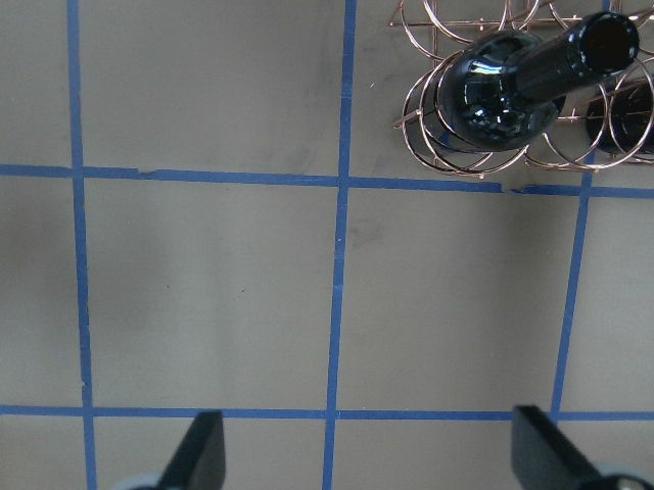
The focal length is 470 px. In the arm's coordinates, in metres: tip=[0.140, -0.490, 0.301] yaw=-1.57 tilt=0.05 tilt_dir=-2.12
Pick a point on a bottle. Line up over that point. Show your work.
Bottle: at (501, 94)
Going straight down, the gripper lands at: (328, 267)
Gap right in the picture ~ 0.091 m
Gap up in the picture ~ 0.129 m
Picture right, in the arm's axes = (cos(yaw), sin(yaw)) = (cos(-1.57), sin(-1.57)) = (0.001, -1.000)
Picture up, in the arm's axes = (-sin(yaw), cos(yaw)) = (1.000, 0.001)
Move = gap right * picture right + gap up * picture up = 0.091 * (0.001, -1.000) + 0.129 * (1.000, 0.001) = (0.129, -0.091) m
New position = tip + move = (0.140, -0.490) + (0.129, -0.091) = (0.269, -0.581) m
Distance to move = sqrt(0.129**2 + (-0.091)**2) = 0.158 m
Lined up to begin with (within 0.02 m)? 0.158 >= 0.02, so no
